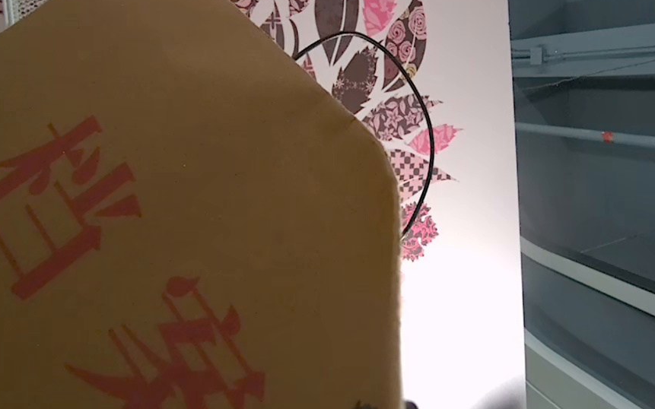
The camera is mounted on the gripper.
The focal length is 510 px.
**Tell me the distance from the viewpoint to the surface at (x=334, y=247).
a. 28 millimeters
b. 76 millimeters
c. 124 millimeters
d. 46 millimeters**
c

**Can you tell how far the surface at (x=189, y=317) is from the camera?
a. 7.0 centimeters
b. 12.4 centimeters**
b

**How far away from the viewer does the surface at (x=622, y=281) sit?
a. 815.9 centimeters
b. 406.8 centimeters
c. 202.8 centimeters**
c

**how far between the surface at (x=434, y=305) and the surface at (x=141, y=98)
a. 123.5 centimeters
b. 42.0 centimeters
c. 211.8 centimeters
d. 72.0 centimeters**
d

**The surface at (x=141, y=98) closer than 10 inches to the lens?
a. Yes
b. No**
a

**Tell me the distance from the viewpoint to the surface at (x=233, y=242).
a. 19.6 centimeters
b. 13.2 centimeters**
b

